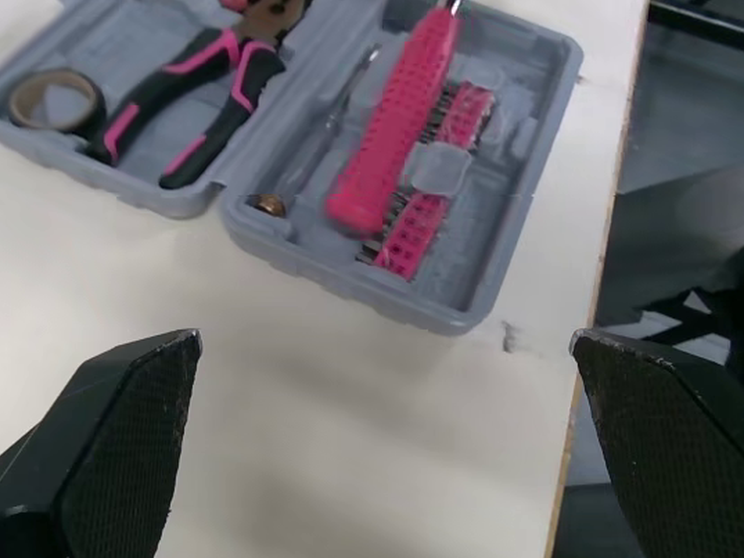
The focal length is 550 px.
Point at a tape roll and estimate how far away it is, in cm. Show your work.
Position in the image: (28, 96)
Edges: (11, 92), (104, 107)
Apparent size = sqrt((104 - 11)^2 + (107 - 92)^2) = 94 px
Physical size ≈ 4.3 cm
Depth = focal length * physical size / apparent size = 550 * 4.3 / 94 = 25.2 cm
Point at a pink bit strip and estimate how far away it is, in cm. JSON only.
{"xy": [225, 43], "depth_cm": 27.0}
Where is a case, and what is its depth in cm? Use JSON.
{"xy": [118, 29], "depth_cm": 27.9}
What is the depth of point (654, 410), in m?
0.078
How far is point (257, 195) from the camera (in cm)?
23.6
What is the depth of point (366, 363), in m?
0.216
